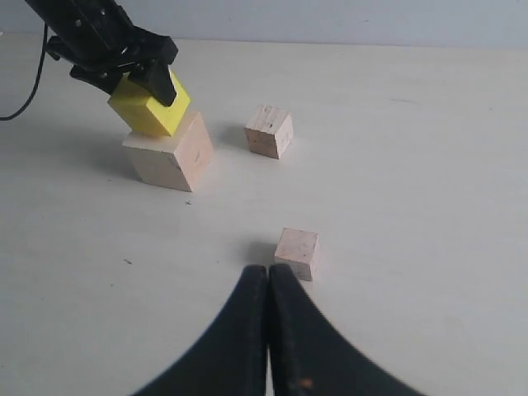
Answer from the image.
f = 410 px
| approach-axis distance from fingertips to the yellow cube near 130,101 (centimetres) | 36 |
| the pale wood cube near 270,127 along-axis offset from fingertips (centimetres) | 44 |
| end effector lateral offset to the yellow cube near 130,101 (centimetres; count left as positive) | +15 |
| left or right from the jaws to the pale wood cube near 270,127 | right |
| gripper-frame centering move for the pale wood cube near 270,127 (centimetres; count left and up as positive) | -1, -5 |
